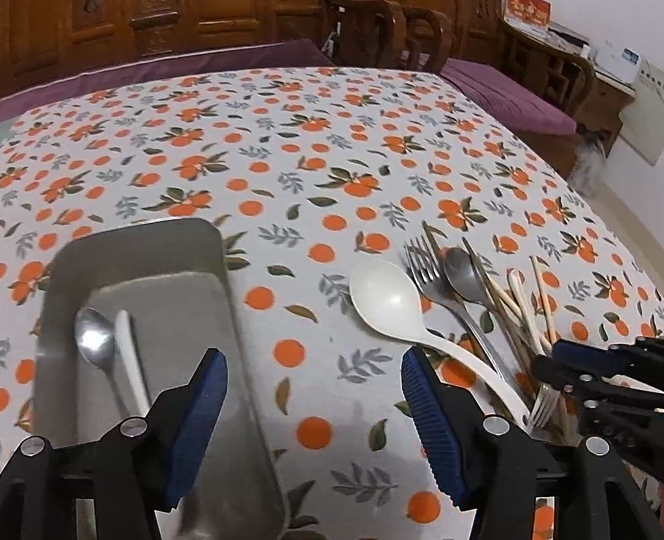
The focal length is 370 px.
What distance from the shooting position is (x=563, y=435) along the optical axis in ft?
0.697

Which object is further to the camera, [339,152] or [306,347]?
[339,152]

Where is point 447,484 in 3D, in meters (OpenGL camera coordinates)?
(0.027, -0.049, -0.071)

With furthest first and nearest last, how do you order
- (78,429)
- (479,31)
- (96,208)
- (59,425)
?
(479,31) > (96,208) > (78,429) > (59,425)

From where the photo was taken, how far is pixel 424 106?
55.3 cm

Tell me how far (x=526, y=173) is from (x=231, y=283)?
1.404ft

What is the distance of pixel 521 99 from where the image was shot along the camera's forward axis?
98.9 cm

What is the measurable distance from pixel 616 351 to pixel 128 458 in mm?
265

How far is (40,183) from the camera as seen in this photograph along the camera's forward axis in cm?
32.4

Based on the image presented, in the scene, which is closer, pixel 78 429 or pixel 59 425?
pixel 59 425

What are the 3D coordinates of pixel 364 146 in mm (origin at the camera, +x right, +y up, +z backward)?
(40, 149, -429)

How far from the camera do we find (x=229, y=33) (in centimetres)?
100.5

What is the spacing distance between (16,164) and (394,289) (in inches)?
19.91

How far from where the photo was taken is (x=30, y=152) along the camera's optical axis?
0.365 meters

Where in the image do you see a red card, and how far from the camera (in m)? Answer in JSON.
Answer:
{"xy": [527, 7], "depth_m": 1.192}

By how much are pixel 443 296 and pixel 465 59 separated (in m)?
1.445

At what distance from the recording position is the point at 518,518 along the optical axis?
0.049 m

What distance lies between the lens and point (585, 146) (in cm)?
136.4
